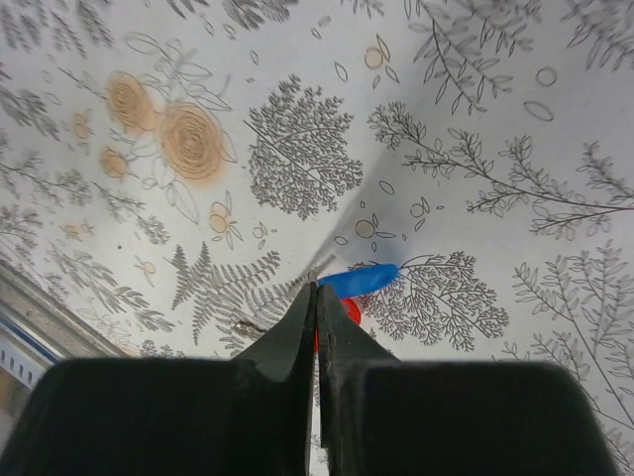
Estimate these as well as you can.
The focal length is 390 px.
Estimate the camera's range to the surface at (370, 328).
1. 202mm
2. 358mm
1.

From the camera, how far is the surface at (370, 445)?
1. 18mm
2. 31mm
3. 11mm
2.

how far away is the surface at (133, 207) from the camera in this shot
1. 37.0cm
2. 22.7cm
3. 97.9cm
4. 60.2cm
2.

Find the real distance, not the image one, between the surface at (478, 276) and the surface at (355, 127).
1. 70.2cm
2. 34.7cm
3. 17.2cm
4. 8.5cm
4.

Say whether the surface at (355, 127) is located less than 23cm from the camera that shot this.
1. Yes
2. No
1.

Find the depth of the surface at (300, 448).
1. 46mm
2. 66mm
2.

